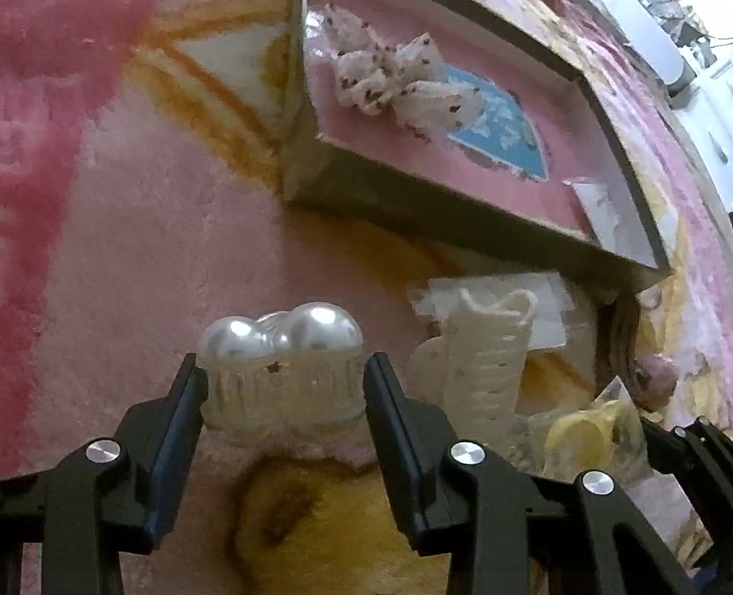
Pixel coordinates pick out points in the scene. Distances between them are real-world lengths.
(1) How far is it from the spot at (x=353, y=67) over to the spot at (x=77, y=6)?
Solution: Approximately 15.6 centimeters
(2) Distance of the spot at (x=559, y=343) from the lens?
Solution: Approximately 20.4 centimeters
(3) Find the distance between the spot at (x=81, y=210) and the camera.
Solution: Approximately 13.7 centimeters
